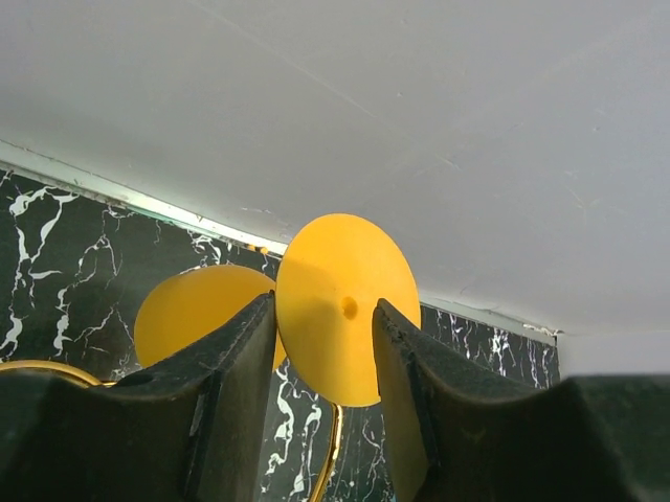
Q: Checking: how far is pixel x=543, y=156 from my camera right now?
[A] 75.9cm
[B] 35.2cm
A: B
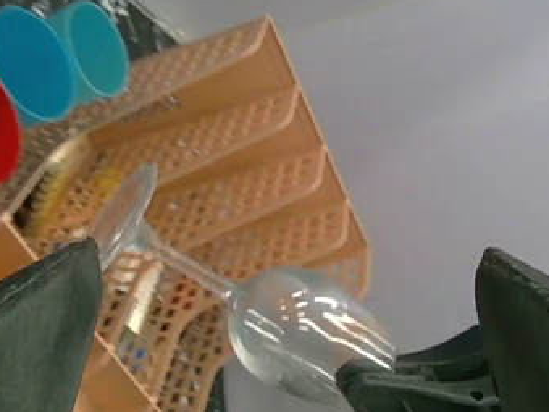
Q: Checking: how far is pixel x=326, y=99 from my camera right now?
[A] 56.8cm
[B] 105.6cm
A: B
